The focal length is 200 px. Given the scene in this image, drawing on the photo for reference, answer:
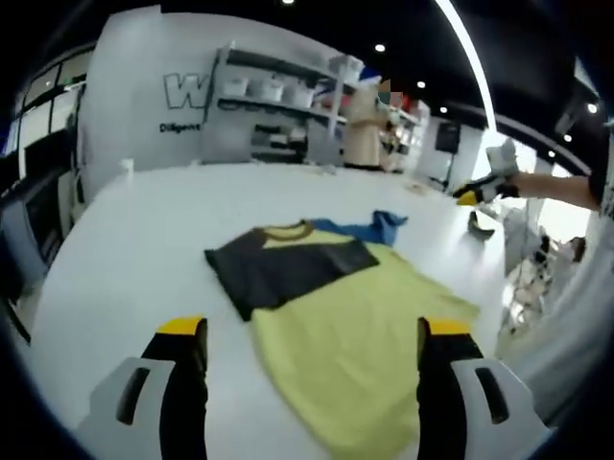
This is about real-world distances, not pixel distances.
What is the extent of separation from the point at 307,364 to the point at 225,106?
2.803 metres

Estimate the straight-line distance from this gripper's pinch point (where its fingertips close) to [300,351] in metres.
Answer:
0.122

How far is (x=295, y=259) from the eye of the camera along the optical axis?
14.11 inches

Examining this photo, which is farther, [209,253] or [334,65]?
[334,65]

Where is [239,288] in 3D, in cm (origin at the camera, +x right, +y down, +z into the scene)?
(-10.2, 8.2, 26.7)

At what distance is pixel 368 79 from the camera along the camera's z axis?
2920mm

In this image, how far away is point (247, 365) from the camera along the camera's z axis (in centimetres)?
17.8

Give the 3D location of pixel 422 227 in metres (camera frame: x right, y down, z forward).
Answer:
(0.400, -0.011, 0.661)

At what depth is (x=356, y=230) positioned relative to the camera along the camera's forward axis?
0.520m

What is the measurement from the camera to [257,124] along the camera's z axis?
2.480m

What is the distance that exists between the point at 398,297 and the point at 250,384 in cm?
27.1

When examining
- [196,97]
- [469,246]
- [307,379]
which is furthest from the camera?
[196,97]

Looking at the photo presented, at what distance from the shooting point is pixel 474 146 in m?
3.499

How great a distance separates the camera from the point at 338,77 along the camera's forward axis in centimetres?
210.1

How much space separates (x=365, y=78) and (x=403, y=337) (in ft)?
13.243

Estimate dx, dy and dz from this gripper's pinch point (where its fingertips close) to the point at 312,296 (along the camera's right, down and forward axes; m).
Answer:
(0.003, 0.047, 0.166)

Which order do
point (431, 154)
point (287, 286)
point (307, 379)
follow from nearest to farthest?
point (307, 379)
point (287, 286)
point (431, 154)

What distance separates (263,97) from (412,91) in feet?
11.440

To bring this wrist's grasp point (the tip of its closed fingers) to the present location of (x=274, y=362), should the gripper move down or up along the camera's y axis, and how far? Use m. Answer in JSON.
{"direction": "down", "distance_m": 0.094}

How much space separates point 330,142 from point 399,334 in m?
2.635

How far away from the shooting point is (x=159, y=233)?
1.141 ft

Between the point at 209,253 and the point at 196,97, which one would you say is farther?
the point at 196,97

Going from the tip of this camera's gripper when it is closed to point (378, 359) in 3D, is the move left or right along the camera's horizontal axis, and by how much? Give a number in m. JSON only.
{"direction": "right", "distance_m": 0.085}

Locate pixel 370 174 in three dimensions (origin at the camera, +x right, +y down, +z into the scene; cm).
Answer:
(44.2, -41.8, 144.6)

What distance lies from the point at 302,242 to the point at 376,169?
5.126 feet

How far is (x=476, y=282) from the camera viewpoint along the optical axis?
15.52 inches

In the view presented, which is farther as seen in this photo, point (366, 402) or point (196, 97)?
point (196, 97)
